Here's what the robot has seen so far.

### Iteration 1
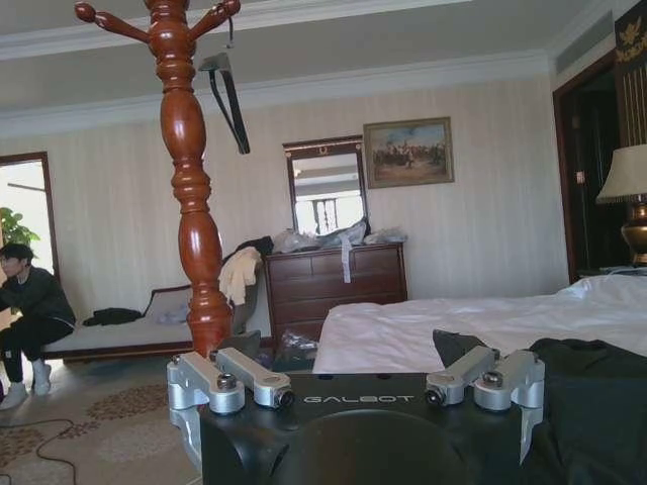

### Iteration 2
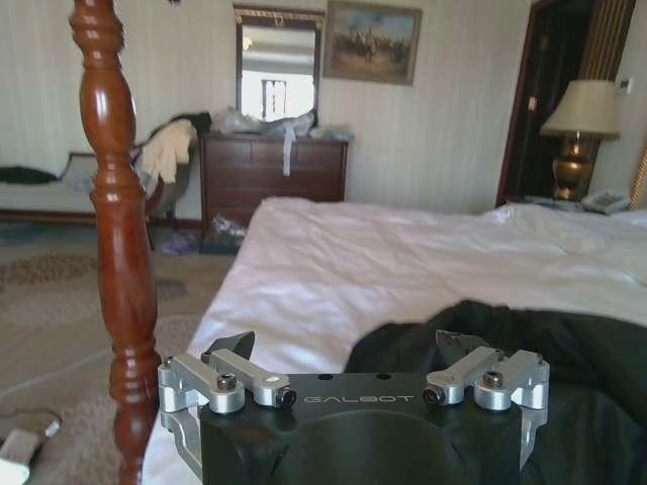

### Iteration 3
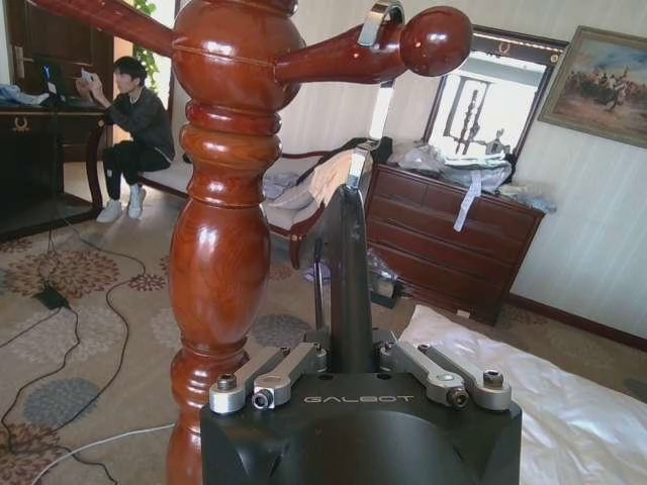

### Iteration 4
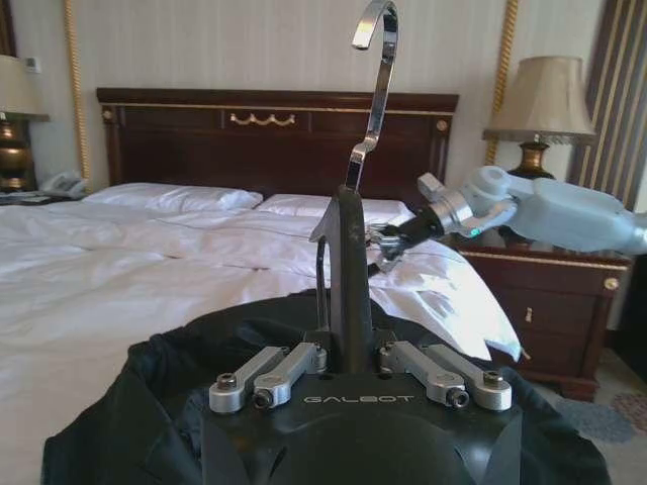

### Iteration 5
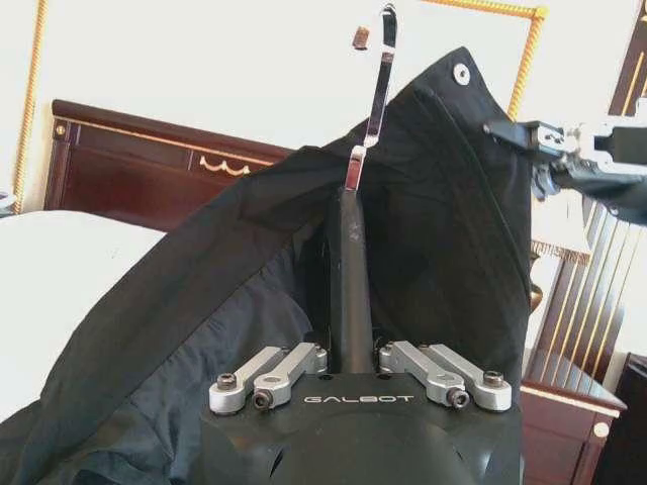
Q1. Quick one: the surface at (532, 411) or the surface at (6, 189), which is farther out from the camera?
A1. the surface at (6, 189)

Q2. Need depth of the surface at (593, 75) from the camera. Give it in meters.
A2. 1.68m

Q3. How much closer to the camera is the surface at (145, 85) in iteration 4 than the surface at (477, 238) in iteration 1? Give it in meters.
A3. 1.53m

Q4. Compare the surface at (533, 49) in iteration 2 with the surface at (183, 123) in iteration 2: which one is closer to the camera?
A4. the surface at (183, 123) in iteration 2

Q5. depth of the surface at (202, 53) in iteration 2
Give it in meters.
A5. 3.37m

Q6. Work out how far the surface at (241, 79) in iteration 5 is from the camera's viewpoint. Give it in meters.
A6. 1.90m

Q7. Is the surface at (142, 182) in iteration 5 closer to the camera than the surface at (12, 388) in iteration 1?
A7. yes

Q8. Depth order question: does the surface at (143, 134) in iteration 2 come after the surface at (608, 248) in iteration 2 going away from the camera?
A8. yes

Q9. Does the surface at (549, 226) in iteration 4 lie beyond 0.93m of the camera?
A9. no

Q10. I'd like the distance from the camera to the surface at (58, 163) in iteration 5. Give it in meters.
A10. 1.99m

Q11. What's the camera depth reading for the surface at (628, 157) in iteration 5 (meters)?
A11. 0.26m

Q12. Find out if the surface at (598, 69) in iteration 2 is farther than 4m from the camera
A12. no

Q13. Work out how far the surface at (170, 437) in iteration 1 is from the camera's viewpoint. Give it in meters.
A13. 2.10m

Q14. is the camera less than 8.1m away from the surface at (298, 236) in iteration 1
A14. yes

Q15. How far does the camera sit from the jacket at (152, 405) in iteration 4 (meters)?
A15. 0.41m

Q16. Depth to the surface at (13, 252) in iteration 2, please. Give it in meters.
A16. 2.80m

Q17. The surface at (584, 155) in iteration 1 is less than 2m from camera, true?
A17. no

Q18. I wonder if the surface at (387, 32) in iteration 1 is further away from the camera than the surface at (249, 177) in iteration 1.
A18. no

